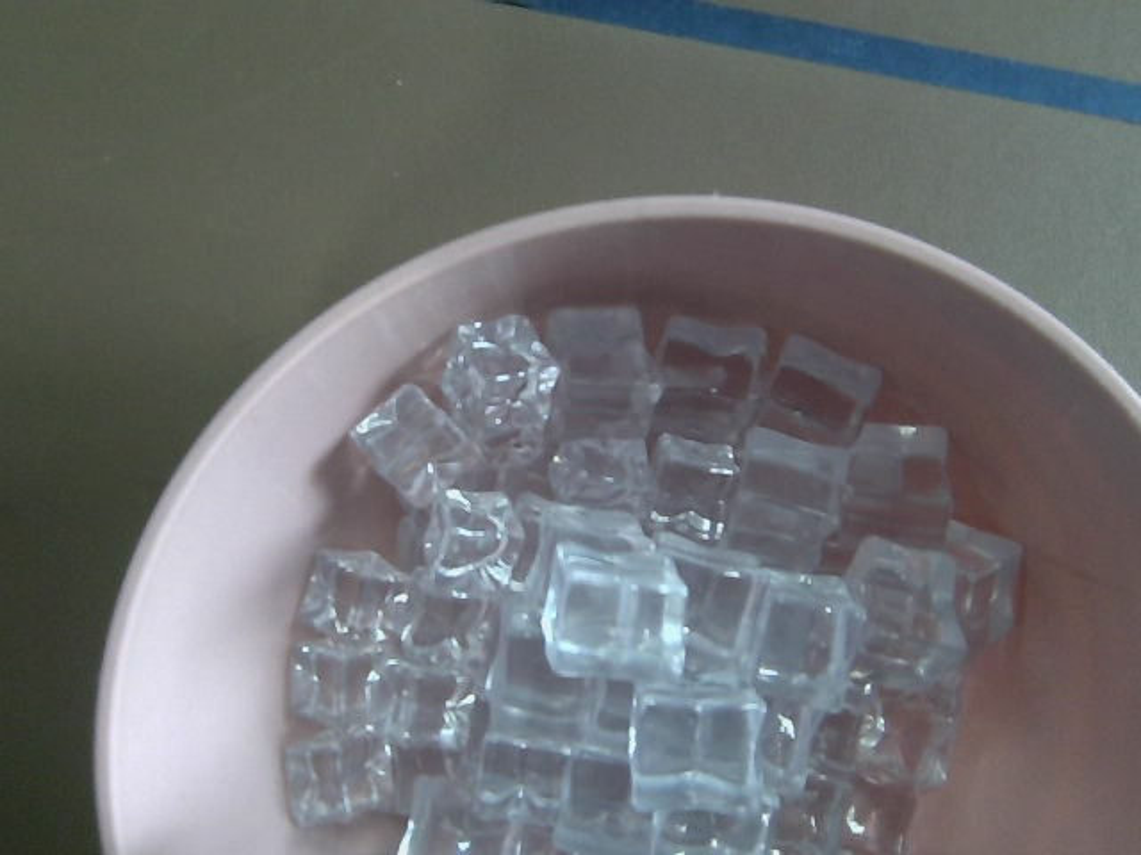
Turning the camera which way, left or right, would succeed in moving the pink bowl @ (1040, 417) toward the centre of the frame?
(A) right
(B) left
(A) right
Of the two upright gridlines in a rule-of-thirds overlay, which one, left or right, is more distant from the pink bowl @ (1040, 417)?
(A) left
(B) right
(A) left
